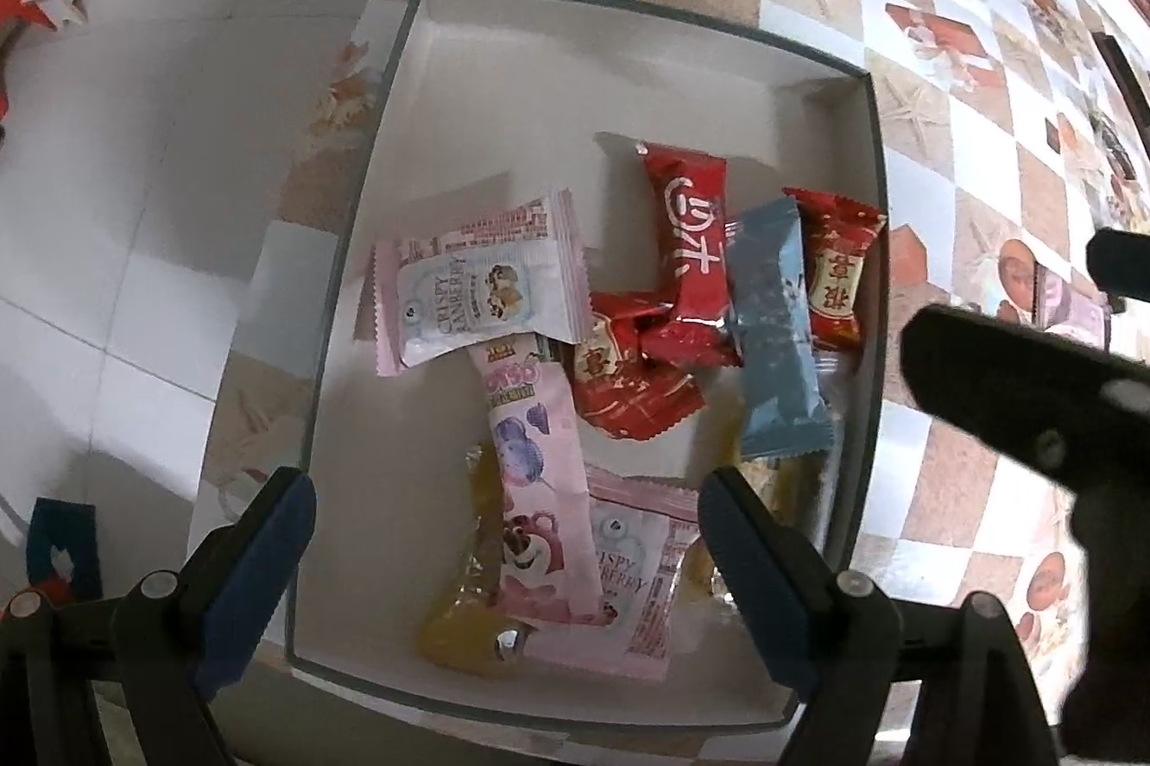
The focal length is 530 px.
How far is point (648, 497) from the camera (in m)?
0.184
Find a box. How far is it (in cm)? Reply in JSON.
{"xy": [515, 95], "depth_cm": 20.8}
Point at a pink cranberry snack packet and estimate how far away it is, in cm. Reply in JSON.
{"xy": [506, 274], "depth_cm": 17.5}
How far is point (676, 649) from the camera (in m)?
0.181
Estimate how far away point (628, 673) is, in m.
0.170
